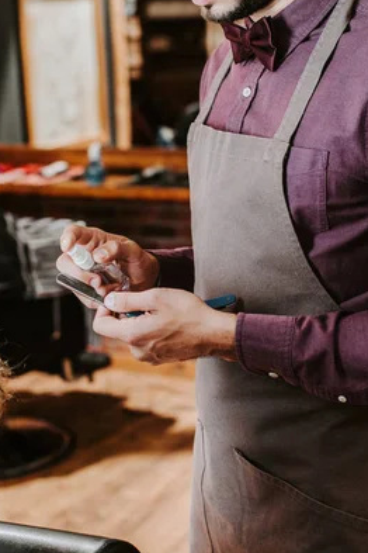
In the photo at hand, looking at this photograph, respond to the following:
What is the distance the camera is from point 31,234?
366 cm

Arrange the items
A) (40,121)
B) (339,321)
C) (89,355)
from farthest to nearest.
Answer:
(40,121) > (89,355) > (339,321)

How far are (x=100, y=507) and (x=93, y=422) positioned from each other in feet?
2.71

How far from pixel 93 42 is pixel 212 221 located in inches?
169

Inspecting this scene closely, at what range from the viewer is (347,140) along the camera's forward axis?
4.22 ft

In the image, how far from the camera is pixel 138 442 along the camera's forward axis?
4.02m

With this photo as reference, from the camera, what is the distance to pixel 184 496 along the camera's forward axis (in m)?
3.52

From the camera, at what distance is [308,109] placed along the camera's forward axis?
1338 millimetres

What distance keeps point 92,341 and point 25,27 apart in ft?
6.12

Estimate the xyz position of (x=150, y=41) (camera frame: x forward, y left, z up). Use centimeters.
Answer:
(555, 19, 133)

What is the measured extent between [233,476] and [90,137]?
4.32 m

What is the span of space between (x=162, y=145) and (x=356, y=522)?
3471 millimetres

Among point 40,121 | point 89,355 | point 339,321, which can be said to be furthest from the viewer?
point 40,121

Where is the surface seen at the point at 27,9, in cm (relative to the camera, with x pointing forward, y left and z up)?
(524, 84, 143)

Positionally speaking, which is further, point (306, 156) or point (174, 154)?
point (174, 154)

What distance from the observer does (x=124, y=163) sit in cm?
476

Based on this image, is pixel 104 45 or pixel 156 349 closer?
pixel 156 349

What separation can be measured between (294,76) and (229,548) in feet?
2.42

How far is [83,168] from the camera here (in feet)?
15.6

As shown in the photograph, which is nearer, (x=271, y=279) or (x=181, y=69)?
(x=271, y=279)

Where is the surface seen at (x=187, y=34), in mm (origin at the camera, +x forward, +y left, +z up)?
(5437, -19, 1346)

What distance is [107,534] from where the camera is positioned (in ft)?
10.7

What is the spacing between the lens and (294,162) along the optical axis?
1.34 metres
